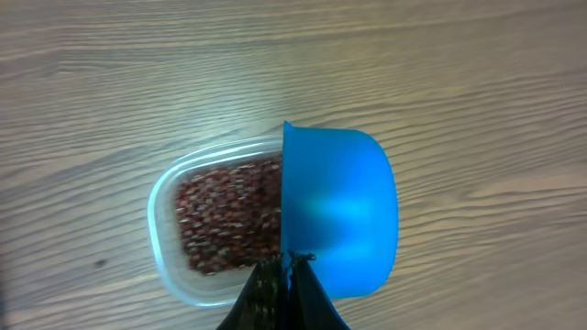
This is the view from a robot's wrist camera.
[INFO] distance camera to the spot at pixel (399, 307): 13 in
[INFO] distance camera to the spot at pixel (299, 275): 3 in
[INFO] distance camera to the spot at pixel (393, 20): 13 in
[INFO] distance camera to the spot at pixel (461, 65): 14 in
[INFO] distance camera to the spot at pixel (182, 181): 10 in
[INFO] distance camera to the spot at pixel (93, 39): 11 in
